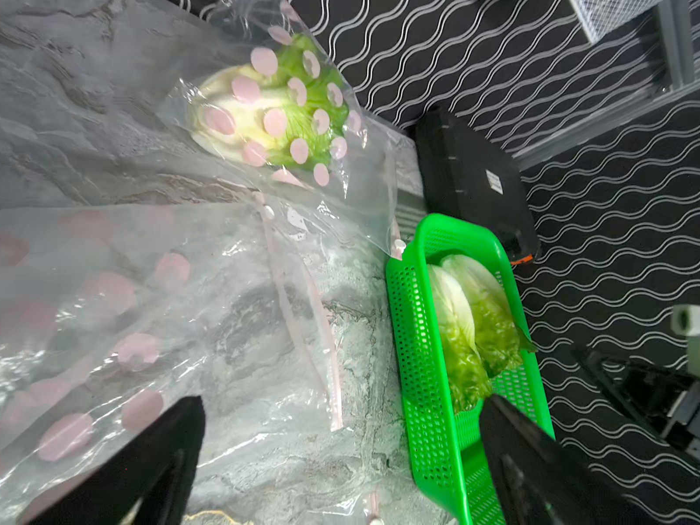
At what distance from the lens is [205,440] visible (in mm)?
260

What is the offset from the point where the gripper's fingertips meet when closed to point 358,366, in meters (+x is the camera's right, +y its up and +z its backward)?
(0.012, -0.080, -0.290)

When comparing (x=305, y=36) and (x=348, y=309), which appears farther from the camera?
(x=348, y=309)

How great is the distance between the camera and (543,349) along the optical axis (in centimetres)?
76.5

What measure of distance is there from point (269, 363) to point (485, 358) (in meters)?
0.306

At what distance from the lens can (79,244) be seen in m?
0.232

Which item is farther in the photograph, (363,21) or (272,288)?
(363,21)

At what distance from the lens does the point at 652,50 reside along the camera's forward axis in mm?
538

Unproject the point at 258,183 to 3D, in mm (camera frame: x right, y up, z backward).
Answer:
(-112, 91, -352)

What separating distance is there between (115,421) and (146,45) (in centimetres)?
34.3

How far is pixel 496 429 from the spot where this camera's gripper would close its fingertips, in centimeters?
4.6

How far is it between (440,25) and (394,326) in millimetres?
439

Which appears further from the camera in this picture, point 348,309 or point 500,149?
point 500,149

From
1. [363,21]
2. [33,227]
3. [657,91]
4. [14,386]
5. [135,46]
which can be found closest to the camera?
[14,386]

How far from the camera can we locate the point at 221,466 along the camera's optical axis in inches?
10.38

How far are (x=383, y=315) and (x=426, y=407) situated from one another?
125mm

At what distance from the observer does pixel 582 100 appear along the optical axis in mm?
643

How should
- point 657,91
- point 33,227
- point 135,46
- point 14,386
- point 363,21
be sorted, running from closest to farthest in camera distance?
point 14,386
point 33,227
point 135,46
point 363,21
point 657,91

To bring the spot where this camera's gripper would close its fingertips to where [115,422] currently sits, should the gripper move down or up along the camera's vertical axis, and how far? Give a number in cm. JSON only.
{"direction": "down", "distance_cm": 6.7}

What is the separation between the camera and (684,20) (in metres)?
0.440

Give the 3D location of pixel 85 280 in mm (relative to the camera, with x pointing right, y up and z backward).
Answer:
(-210, -13, -230)

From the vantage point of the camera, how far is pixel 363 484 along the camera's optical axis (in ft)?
1.152

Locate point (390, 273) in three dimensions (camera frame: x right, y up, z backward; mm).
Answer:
(61, -14, -444)

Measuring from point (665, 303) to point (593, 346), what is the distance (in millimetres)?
152

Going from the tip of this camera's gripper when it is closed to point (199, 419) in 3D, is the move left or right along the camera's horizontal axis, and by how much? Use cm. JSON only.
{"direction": "left", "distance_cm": 4.8}

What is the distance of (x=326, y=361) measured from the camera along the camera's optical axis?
13.99 inches

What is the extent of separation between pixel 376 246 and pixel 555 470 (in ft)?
1.321
